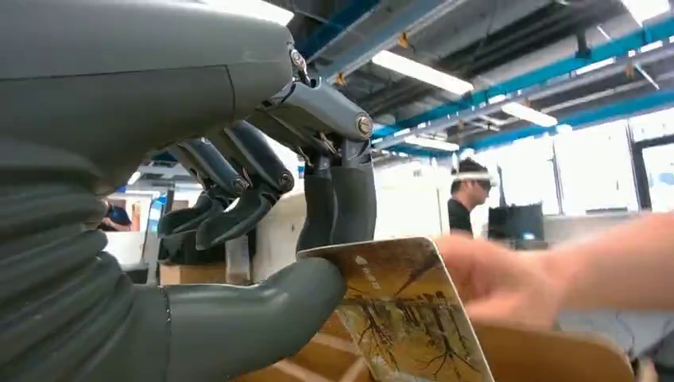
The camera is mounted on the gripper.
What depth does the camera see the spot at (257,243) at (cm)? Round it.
100
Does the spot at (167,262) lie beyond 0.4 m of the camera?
yes
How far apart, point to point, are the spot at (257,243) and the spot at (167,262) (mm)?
254
